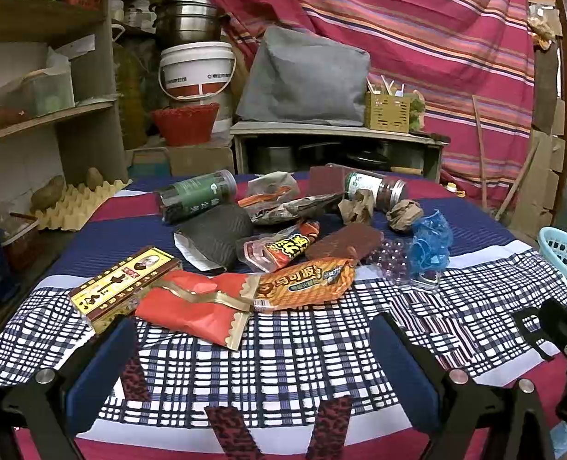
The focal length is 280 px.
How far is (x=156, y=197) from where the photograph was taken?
1.286 feet

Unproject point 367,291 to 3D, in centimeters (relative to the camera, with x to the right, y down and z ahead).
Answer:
(8.7, 6.2, 27.9)

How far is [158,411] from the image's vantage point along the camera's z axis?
0.154m

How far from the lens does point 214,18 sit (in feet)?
2.860

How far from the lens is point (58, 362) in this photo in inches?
6.72

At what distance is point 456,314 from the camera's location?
0.235 m

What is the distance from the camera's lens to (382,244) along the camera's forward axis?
0.339 meters

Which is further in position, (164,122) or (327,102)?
(327,102)

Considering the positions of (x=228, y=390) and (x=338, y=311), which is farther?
(x=338, y=311)

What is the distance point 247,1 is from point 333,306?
1309 millimetres

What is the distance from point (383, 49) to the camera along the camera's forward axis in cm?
105.5

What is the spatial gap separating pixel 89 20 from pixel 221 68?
0.538m

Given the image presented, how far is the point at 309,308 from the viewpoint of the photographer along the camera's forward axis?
0.254m

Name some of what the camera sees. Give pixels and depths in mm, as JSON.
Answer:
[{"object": "red wrapper", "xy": [196, 308], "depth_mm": 220}, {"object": "yellow box", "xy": [124, 283], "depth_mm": 248}, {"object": "desk", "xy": [274, 359], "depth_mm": 203}, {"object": "orange snack bag", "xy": [304, 285], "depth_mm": 260}]

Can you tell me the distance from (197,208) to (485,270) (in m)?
0.421

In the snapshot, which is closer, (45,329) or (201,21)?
(45,329)

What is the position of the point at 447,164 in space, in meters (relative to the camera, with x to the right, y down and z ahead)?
(0.891, -0.354, 1.326)

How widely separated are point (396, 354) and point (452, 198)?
508mm
